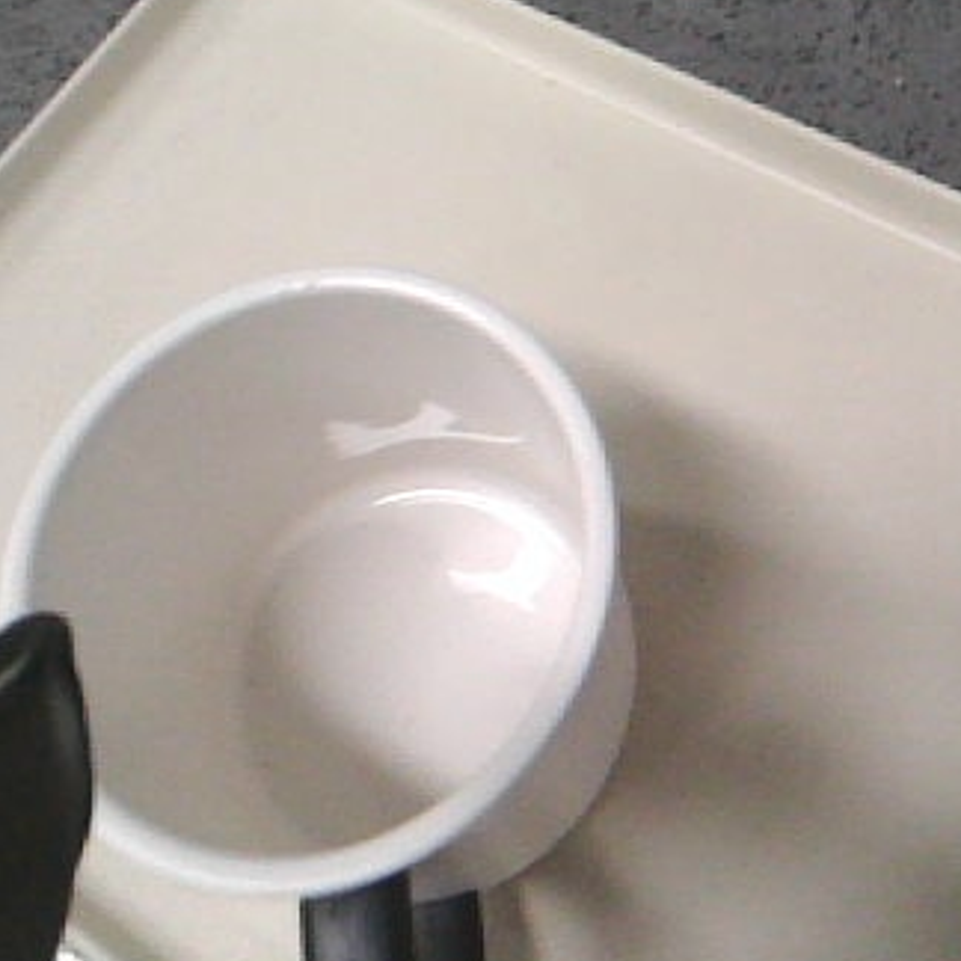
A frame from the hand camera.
side offset from the jaws to the mug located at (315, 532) (centimeters): left by 5.5
the mug forward offset from the jaw tips along the gripper's pointing direction (centimeters): 18.0
